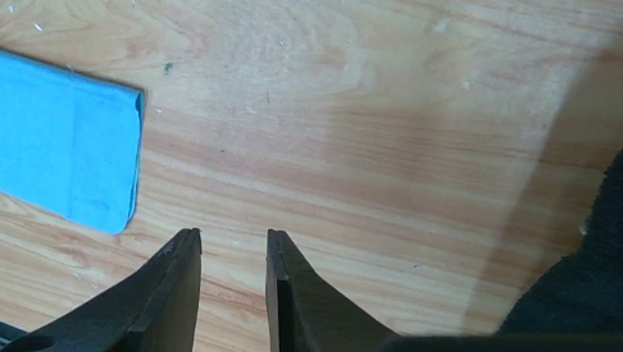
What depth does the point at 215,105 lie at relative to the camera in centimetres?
20.4

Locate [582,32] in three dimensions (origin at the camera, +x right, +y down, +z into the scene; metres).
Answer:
(0.079, -0.042, 0.169)

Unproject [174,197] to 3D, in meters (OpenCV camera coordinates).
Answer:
(-0.057, 0.009, 0.223)

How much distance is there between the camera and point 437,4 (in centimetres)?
17.5

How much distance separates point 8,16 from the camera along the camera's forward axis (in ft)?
0.695

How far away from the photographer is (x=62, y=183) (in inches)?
9.17

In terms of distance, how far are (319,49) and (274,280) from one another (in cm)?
10.2

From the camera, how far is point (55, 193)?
9.31 inches

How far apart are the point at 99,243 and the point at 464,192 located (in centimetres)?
15.8

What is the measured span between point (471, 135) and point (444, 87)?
0.059 ft

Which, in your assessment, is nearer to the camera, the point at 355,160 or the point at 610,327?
the point at 610,327

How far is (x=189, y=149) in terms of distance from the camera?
21.4 cm

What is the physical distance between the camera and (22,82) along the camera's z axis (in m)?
0.219

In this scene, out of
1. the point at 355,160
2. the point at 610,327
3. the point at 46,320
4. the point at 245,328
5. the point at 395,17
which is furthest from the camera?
the point at 46,320

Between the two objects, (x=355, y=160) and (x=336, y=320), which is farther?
(x=355, y=160)

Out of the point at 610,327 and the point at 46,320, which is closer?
the point at 610,327

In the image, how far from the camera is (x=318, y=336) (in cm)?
7.4

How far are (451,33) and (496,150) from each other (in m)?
0.041

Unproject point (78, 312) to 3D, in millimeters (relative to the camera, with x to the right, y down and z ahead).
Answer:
(-38, 22, 86)

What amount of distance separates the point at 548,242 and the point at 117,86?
6.54 inches

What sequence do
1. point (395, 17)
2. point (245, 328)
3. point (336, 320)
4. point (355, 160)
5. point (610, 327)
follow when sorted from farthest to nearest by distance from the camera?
point (245, 328)
point (355, 160)
point (395, 17)
point (610, 327)
point (336, 320)

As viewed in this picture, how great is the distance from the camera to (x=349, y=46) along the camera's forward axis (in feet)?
0.609

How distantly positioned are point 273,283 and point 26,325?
22.5 cm
